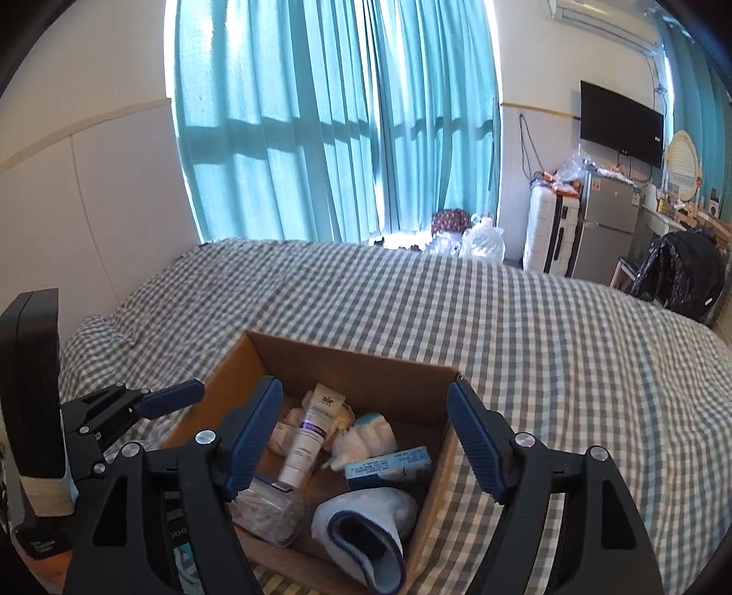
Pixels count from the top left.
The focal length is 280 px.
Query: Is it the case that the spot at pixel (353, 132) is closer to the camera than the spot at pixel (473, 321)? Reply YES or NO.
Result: NO
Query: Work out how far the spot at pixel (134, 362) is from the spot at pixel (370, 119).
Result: 2.04 meters
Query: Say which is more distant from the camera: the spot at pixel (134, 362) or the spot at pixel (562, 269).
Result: the spot at pixel (562, 269)
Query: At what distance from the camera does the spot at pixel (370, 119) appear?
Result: 1.73 meters
